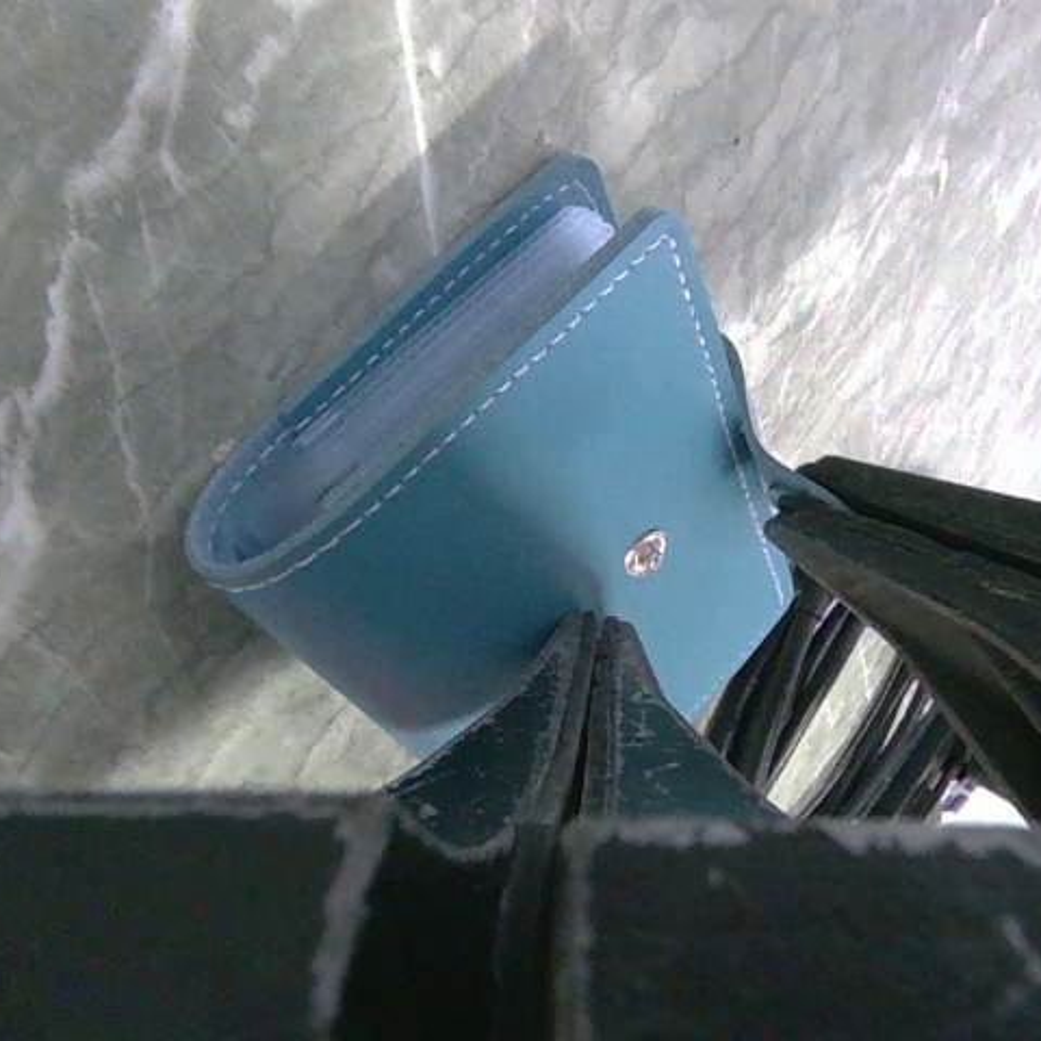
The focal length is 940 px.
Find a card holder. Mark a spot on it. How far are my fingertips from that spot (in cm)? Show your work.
Where the fingertips would meet: pixel (600, 636), depth ≈ 14.9 cm
Card holder: pixel (510, 476), depth ≈ 12.0 cm
Ahead = object depth - fingertip depth = 12.0 - 14.9 = -2.9 cm
Right of the fingertips ≈ -1.0 cm
Down from the fingertips ≈ -2.4 cm
Total distance = sqrt(ahead^2 + right^2 + down^2) = sqrt((-2.9)^2 + (-1.0)^2 + (-2.4)^2) = 3.9 cm
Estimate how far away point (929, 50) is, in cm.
20.4
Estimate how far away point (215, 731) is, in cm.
13.2
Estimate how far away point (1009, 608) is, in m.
0.120
